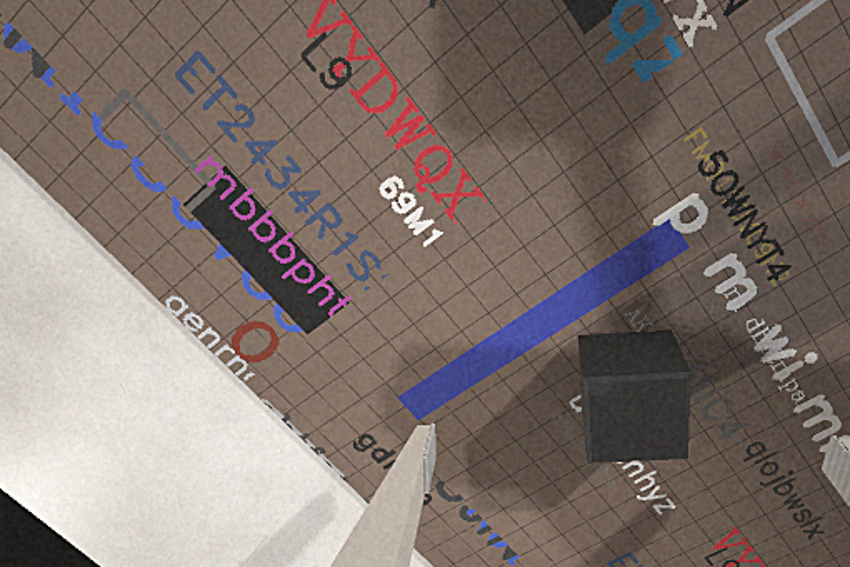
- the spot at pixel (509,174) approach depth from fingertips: 3.0 centimetres.
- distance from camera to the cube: 15.3 centimetres.
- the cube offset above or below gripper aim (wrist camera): Up: 1.5 centimetres.
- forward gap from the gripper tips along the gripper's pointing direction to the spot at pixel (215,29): 3.2 centimetres.
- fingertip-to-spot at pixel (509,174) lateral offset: Left: 3.3 centimetres.
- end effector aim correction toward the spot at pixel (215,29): Left: 10.8 centimetres and up: 10.3 centimetres.
